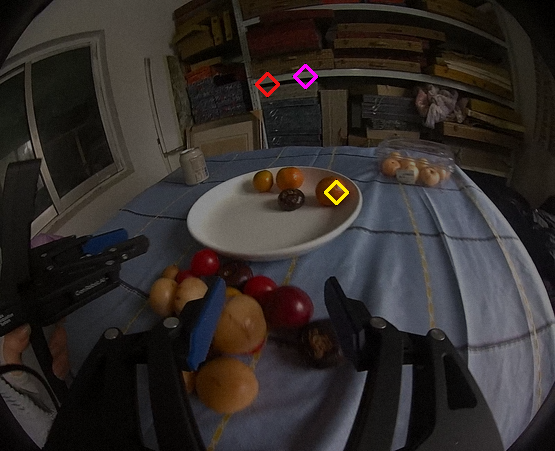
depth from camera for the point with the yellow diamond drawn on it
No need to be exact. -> roughly 30 cm
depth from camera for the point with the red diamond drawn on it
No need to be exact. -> roughly 119 cm
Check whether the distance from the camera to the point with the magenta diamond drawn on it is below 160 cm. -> yes
